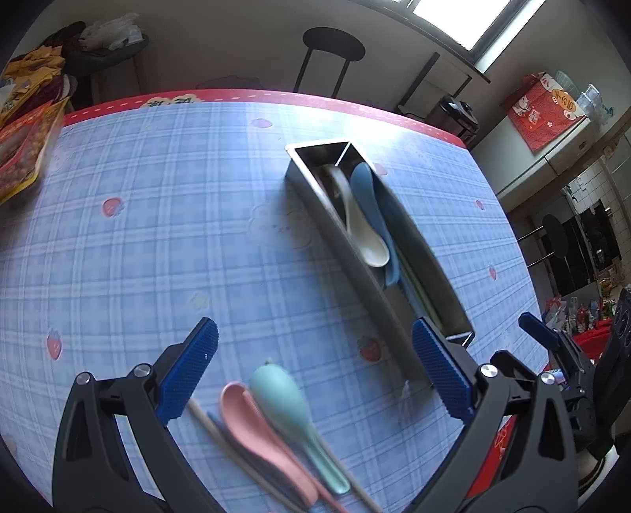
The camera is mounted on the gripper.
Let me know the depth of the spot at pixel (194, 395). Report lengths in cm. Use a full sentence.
In this image, the depth of the spot at pixel (194, 395) is roughly 15.7 cm.
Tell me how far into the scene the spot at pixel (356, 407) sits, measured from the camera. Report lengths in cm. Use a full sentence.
In camera coordinates, the spot at pixel (356, 407) has a depth of 19.7 cm.
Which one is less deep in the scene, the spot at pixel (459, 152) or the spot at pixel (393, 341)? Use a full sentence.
When the spot at pixel (459, 152) and the spot at pixel (393, 341) are compared by distance to the camera, the closer is the spot at pixel (393, 341).
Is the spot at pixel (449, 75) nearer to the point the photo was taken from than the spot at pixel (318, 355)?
No
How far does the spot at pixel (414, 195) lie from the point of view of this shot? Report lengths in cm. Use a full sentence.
In this image, the depth of the spot at pixel (414, 195) is roughly 34.9 cm.
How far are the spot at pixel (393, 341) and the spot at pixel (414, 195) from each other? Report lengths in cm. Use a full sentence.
The direct distance between the spot at pixel (393, 341) and the spot at pixel (414, 195) works out to 23.3 cm.
